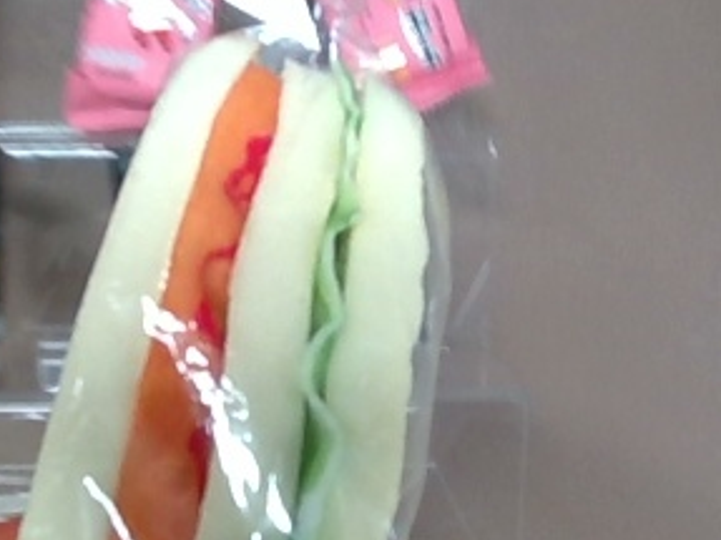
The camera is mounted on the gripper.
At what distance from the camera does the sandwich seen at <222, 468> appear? ~12.9 centimetres
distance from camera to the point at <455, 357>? ~46.2 centimetres
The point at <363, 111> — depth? ~16.5 centimetres
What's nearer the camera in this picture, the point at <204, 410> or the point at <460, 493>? The point at <204, 410>
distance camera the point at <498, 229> ~45.8 centimetres
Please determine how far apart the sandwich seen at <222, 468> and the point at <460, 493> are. ~35.7 centimetres
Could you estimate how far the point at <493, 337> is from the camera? ~46.3 centimetres
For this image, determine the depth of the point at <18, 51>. ~42.3 centimetres
